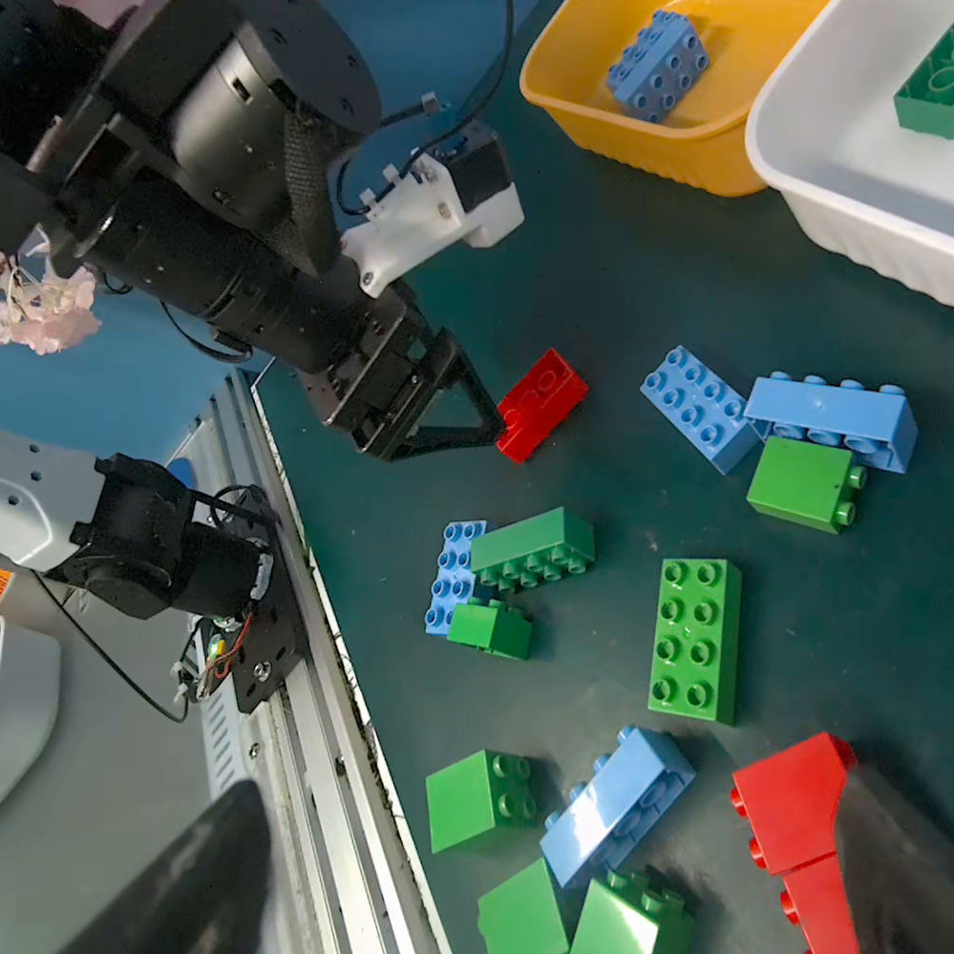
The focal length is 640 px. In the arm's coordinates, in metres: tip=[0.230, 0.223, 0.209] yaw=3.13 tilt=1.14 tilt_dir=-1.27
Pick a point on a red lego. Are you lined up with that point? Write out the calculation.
Red lego: pixel (548, 391)
Spot straight below the gripper: (818, 847)
Gap right in the picture ≈ -0.109 m
Gap up in the picture ≈ 0.233 m
Picture right, in the arm's axes = (cos(yaw), sin(yaw)) = (cos(3.13), sin(3.13)) = (-1.000, 0.012)
Picture up, in the arm's axes = (-sin(yaw), cos(yaw)) = (-0.012, -1.000)
Move = gap right × picture right + gap up × picture up = -0.109 × (-1.000, 0.012) + 0.233 × (-0.012, -1.000) = (0.106, -0.234) m
New position = tip + move = (0.230, 0.223) + (0.106, -0.234) = (0.336, -0.011) m
Distance to move = √(0.106² + (-0.234)²) = 0.257 m
Lined up (within 0.02 m)? 0.257 ≥ 0.02, so no
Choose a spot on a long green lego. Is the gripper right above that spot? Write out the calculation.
Long green lego: pixel (523, 554)
Spot straight below the gripper: (818, 847)
Gap right in the picture ≈ -0.122 m
Gap up in the picture ≈ 0.131 m
Picture right, in the arm's axes = (cos(yaw), sin(yaw)) = (cos(3.13), sin(3.13)) = (-1.000, 0.012)
Picture up, in the arm's axes = (-sin(yaw), cos(yaw)) = (-0.012, -1.000)
Move = gap right × picture right + gap up × picture up = -0.122 × (-1.000, 0.012) + 0.131 × (-0.012, -1.000) = (0.120, -0.132) m
New position = tip + move = (0.230, 0.223) + (0.120, -0.132) = (0.350, 0.091) m
Distance to move = √(0.120² + (-0.132)²) = 0.178 m
Lined up (within 0.02 m)? 0.178 ≥ 0.02, so no
